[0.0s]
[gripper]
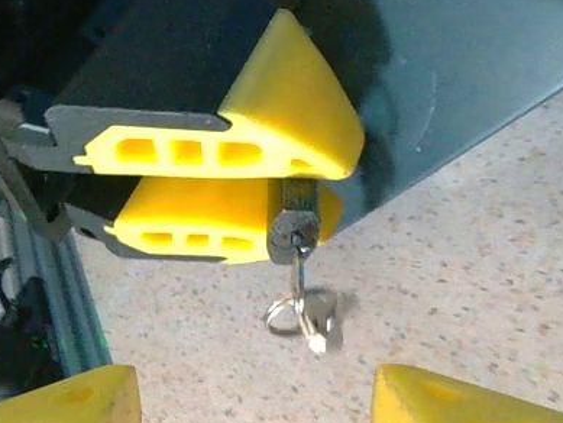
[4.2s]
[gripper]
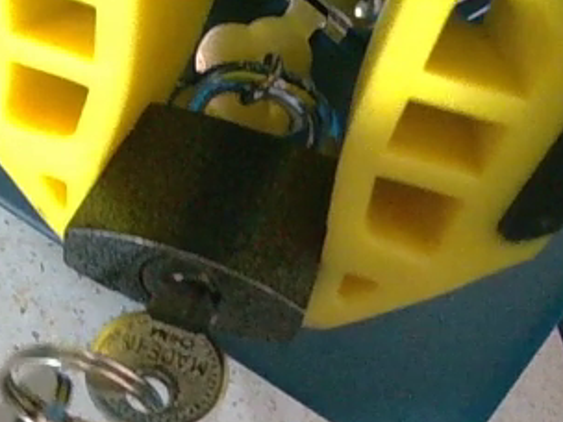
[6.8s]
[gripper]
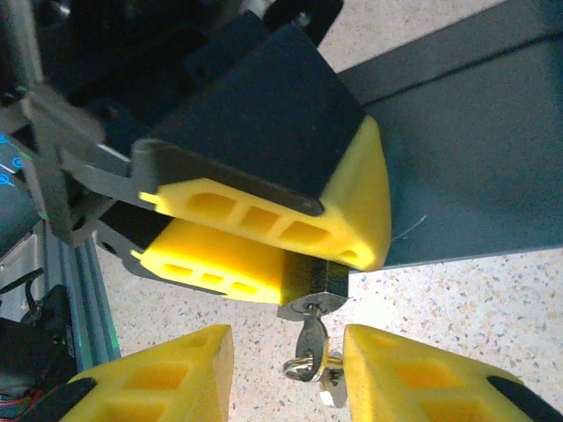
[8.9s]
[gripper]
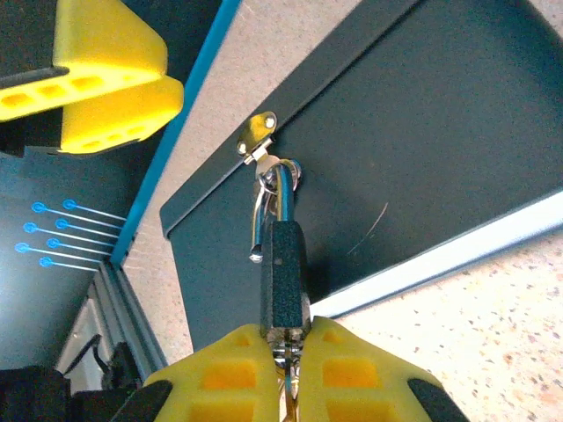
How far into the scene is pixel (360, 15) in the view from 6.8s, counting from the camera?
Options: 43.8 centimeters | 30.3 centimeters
43.8 centimeters
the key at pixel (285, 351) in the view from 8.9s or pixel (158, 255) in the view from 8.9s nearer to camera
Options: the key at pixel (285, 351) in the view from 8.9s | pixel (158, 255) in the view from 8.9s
the key at pixel (285, 351) in the view from 8.9s
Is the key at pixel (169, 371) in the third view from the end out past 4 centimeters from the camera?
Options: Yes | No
Yes
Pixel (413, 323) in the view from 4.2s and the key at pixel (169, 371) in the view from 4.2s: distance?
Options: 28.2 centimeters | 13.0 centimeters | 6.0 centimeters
6.0 centimeters
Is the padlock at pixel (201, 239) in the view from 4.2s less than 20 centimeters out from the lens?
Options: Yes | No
Yes
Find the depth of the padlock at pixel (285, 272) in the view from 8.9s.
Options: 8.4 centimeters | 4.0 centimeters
8.4 centimeters
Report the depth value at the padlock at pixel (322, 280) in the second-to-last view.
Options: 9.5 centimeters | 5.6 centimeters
9.5 centimeters
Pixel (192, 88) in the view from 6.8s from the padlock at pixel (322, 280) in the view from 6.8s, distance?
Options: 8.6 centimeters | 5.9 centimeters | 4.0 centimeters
5.9 centimeters
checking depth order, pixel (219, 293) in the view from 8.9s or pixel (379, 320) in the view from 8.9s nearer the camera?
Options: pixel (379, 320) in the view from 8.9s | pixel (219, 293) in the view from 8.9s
pixel (219, 293) in the view from 8.9s
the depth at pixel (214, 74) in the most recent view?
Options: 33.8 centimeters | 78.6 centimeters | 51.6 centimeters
51.6 centimeters
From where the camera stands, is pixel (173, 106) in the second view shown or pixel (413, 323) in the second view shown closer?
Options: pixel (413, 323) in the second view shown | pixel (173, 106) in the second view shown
pixel (173, 106) in the second view shown
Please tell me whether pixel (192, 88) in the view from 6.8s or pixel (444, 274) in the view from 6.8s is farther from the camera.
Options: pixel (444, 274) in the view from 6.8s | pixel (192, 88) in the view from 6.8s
pixel (444, 274) in the view from 6.8s
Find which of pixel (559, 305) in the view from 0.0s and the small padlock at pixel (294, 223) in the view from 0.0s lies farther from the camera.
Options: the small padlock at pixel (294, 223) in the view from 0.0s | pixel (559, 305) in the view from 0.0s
pixel (559, 305) in the view from 0.0s
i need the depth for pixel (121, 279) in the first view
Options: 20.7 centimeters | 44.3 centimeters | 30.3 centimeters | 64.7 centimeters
44.3 centimeters
